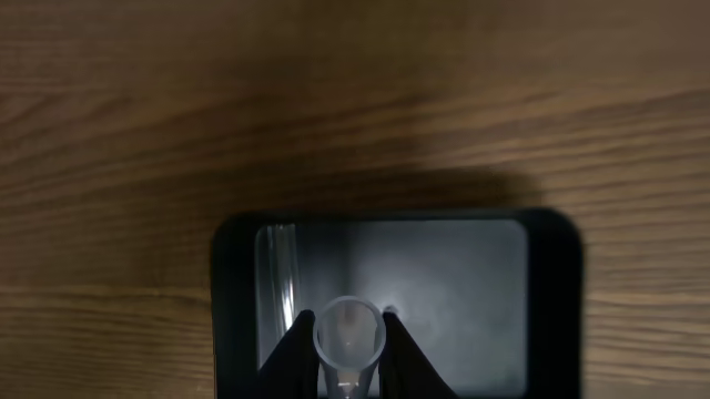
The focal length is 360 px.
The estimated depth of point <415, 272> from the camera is 220 mm.
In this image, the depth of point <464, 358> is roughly 221 mm.
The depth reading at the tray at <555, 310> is 189 mm.
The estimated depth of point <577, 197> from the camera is 218 mm.
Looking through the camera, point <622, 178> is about 218 mm away.
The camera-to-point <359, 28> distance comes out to 222 mm.
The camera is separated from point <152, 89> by 227 mm.
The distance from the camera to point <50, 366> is 232 mm.
